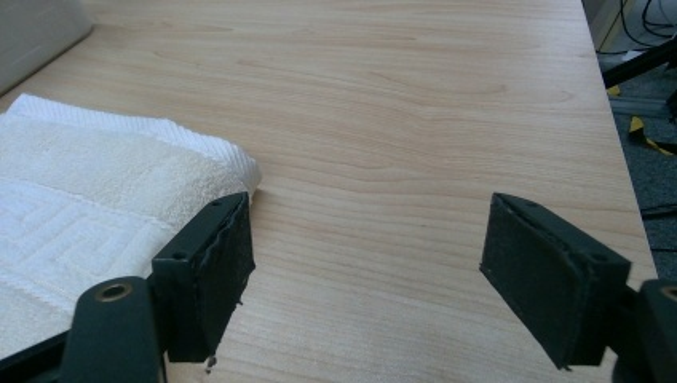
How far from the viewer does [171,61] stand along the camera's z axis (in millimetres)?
307

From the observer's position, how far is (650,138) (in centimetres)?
97.1

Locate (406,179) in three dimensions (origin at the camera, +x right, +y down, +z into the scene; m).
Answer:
(0.039, -0.006, 0.196)

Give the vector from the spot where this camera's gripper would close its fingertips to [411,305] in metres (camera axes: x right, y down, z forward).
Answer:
(0.023, 0.043, 0.038)

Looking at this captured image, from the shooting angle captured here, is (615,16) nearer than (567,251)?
No

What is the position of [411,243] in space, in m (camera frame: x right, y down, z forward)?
(0.036, 0.026, 0.169)

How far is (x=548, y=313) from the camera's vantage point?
0.073 meters

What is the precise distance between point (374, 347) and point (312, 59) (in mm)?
229

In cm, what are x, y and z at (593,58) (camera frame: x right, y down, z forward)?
(18.8, -9.8, 25.4)

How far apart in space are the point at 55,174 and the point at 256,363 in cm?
13.5

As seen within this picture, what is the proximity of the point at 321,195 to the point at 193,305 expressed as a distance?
13.1 cm

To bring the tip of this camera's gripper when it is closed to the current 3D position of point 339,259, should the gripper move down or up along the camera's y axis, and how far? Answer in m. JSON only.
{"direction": "down", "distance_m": 0.026}

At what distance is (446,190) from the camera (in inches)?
7.41

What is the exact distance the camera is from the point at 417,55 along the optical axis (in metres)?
0.277

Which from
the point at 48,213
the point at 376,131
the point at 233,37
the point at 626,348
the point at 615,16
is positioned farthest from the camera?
the point at 615,16

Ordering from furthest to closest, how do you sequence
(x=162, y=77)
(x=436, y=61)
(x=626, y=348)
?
1. (x=162, y=77)
2. (x=436, y=61)
3. (x=626, y=348)

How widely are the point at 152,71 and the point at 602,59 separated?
1.486 m

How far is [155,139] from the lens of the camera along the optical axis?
16.8 centimetres

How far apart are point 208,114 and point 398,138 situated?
138mm

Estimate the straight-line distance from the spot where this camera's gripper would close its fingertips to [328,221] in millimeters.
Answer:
72

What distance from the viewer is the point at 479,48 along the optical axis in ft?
0.900

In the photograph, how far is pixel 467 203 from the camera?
18.1cm

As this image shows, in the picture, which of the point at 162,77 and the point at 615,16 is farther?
the point at 615,16

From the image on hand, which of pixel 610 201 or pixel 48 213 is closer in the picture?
pixel 48 213

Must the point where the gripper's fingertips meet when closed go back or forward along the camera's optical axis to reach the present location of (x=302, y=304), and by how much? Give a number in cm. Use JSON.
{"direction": "forward", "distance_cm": 4.2}

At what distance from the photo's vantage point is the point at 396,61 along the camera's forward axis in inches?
10.75

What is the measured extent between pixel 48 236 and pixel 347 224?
13.1cm
